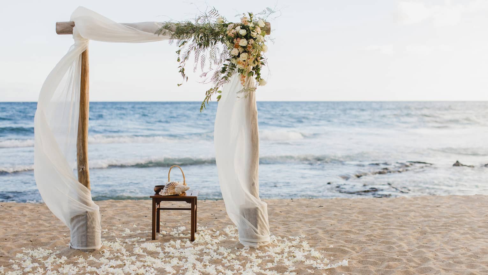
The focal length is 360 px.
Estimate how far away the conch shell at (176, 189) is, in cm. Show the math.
Edges: (161, 189), (189, 188)
True size ~ 30.4 cm
Size in pixels = sqrt((189 - 161)**2 + (189 - 188)**2) = 28 px
Distance = focal length * true size / size in pixels = 360 * 30.4 / 28 = 390.9 cm
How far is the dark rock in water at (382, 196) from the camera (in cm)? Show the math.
Edges: (373, 195), (391, 196)
True size ~ 36.3 cm
Size in pixels = sqrt((391 - 373)**2 + (196 - 195)**2) = 18 px
Distance = focal length * true size / size in pixels = 360 * 36.3 / 18 = 726.0 cm
